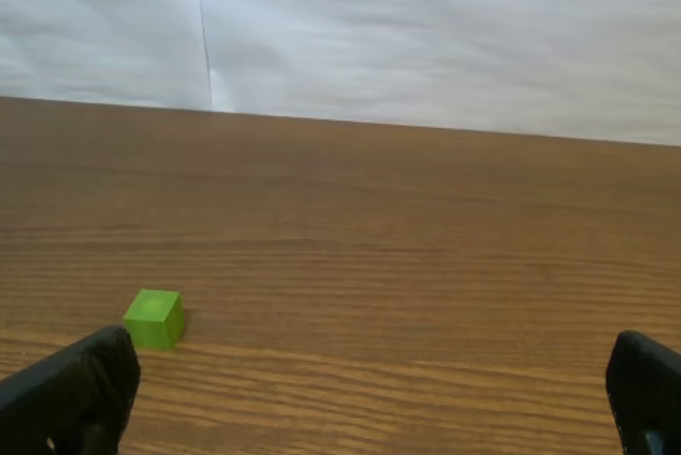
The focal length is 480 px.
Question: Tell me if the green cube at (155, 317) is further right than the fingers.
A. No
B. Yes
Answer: A

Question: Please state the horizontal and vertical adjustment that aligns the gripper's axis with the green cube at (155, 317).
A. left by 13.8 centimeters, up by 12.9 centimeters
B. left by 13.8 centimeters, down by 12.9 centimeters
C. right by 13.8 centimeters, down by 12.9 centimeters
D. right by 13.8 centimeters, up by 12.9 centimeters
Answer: B

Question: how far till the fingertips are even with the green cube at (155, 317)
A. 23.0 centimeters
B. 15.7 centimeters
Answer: B

